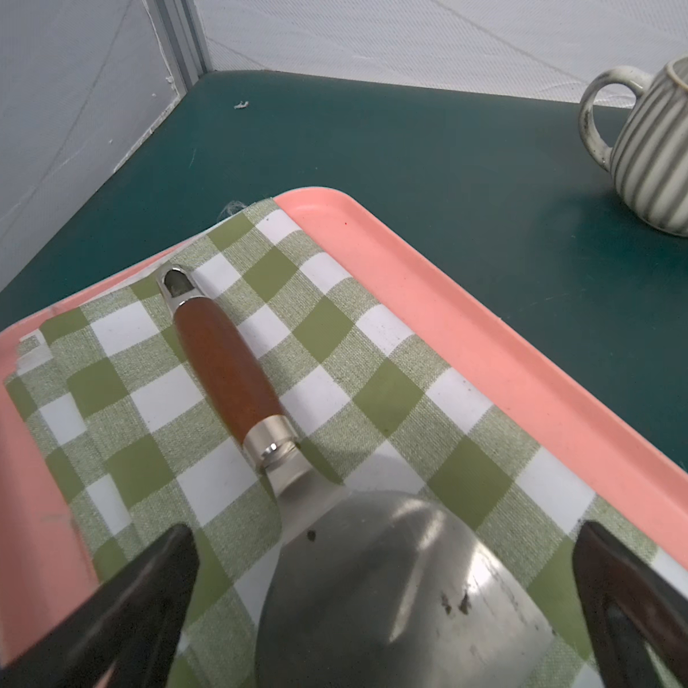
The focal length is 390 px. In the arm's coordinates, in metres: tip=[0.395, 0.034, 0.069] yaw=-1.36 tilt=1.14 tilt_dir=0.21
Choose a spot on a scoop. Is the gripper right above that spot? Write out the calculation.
Scoop: at (224, 363)
Going straight down, the gripper lands at: (383, 584)
Offset right in the picture ≈ -0.067 m
Offset up in the picture ≈ 0.073 m
Picture right, in the arm's axes = (cos(yaw), sin(yaw)) = (cos(-1.36), sin(-1.36)) = (0.209, -0.978)
Picture up, in the arm's axes = (-sin(yaw), cos(yaw)) = (0.978, 0.209)
Move = offset right · picture right + offset up · picture up = -0.067 · (0.209, -0.978) + 0.073 · (0.978, 0.209) = (0.057, 0.081) m
Target = tip + move = (0.395, 0.034) + (0.057, 0.081) = (0.452, 0.115) m
Length of the move = √(0.057² + 0.081²) = 0.099 m
Lined up (within 0.02 m)? 0.099 ≥ 0.02, so no
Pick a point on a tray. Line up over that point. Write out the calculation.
Tray: at (523, 384)
Going straight down, the gripper lands at: (383, 584)
Offset right in the picture ≈ 0.067 m
Offset up in the picture ≈ 0.077 m
Picture right, in the arm's axes = (cos(yaw), sin(yaw)) = (cos(-1.36), sin(-1.36)) = (0.209, -0.978)
Picture up, in the arm's axes = (-sin(yaw), cos(yaw)) = (0.978, 0.209)
Move = offset right · picture right + offset up · picture up = 0.067 · (0.209, -0.978) + 0.077 · (0.978, 0.209) = (0.089, -0.049) m
Target = tip + move = (0.395, 0.034) + (0.089, -0.049) = (0.484, -0.015) m
Length of the move = √(0.089² + (-0.049)²) = 0.102 m
Lined up before moving (within 0.02 m)? 0.102 ≥ 0.02, so no
